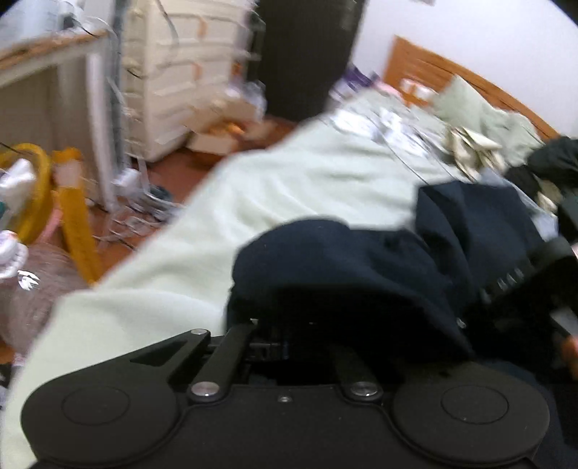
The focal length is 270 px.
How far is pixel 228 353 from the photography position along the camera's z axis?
0.08 metres

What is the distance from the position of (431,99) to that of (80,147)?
1.60m

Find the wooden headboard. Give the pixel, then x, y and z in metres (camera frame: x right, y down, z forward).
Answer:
(434,69), at (0.925, -1.146, 1.209)

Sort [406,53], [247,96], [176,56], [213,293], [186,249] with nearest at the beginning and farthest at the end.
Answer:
[213,293]
[186,249]
[176,56]
[406,53]
[247,96]

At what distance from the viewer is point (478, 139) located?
0.56 meters

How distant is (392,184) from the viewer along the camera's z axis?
15.96 inches

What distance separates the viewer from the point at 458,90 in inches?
45.14

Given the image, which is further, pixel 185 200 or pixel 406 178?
pixel 185 200

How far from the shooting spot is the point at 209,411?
0.05m

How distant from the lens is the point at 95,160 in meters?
0.75

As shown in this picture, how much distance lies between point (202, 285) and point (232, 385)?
157mm

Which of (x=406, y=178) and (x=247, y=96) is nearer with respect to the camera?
(x=406, y=178)

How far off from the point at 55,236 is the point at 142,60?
860 mm

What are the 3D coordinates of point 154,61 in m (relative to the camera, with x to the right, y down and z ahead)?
(-0.577, -0.838, 0.864)

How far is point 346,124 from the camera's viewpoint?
0.54 metres

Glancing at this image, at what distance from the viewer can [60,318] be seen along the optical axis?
0.522 ft

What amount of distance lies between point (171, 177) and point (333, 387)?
50.15 inches

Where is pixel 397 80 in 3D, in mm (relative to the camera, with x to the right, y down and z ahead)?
(709, -1092, 1353)

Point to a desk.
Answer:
[54, 58]

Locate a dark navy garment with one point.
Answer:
[343,260]

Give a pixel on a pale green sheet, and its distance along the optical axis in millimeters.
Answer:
[253, 188], 320 millimeters
